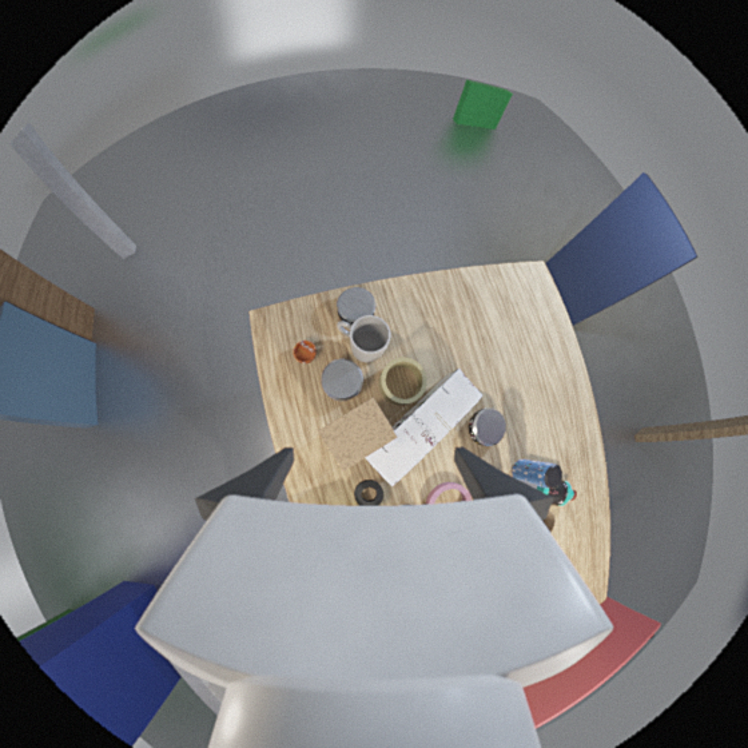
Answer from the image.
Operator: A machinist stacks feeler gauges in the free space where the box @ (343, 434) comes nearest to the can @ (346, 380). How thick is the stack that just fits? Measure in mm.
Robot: 29
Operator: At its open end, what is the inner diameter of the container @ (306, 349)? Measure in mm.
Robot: 45
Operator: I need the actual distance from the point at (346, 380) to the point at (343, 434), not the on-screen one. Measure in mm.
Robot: 207
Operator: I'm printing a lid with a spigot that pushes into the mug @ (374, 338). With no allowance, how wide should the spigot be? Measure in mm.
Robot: 71
